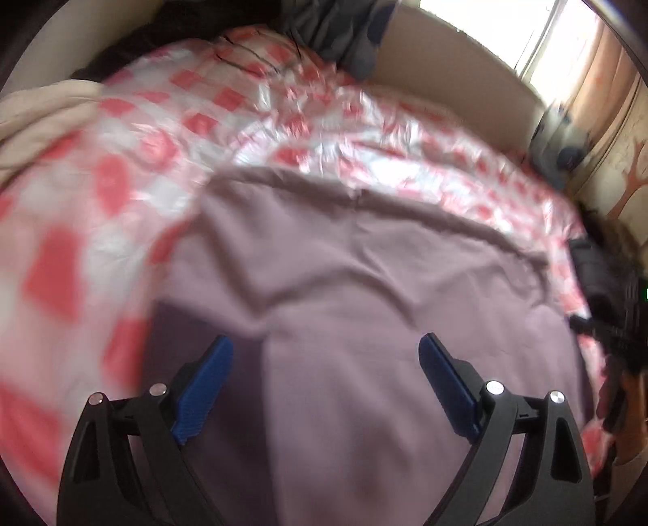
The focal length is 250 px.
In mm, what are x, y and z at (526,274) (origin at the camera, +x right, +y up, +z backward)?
(266, -5, -248)

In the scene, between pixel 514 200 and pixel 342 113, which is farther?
pixel 514 200

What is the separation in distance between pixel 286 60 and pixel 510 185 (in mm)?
779

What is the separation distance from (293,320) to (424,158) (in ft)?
1.809

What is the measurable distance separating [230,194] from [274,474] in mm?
202

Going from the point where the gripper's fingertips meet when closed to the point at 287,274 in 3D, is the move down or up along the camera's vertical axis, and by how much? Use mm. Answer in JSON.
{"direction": "up", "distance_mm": 32}

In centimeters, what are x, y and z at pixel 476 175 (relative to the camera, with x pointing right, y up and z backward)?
(44.2, 27.6, -58.7)

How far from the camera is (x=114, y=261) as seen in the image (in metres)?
0.160

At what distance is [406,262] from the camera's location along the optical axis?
0.198 metres

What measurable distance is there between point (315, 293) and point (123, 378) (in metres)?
0.157

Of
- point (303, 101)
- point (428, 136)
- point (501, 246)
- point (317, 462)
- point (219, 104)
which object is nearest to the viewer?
point (317, 462)

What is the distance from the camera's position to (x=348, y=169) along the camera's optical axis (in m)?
0.392

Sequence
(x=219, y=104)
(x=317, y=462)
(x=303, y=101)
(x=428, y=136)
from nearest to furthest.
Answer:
(x=317, y=462)
(x=219, y=104)
(x=303, y=101)
(x=428, y=136)

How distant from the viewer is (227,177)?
0.194 metres

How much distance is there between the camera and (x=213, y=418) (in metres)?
0.111

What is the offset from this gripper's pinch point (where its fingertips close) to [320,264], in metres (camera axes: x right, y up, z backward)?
(-0.002, 0.039, -0.046)

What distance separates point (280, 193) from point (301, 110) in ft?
1.171

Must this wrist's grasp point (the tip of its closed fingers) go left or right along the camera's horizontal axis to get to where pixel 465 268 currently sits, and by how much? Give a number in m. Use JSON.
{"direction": "right", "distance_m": 0.137}

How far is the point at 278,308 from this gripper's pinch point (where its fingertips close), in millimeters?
41

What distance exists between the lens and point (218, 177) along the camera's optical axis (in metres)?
0.195

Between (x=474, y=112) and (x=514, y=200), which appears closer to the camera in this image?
(x=514, y=200)

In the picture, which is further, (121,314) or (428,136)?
(428,136)

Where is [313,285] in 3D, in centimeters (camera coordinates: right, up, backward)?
(-0.7, -1.0, -17.0)

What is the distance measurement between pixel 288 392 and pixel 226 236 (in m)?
0.114

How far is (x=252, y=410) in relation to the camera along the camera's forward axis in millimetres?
121

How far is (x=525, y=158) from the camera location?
0.844 meters

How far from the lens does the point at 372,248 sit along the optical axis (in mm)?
194
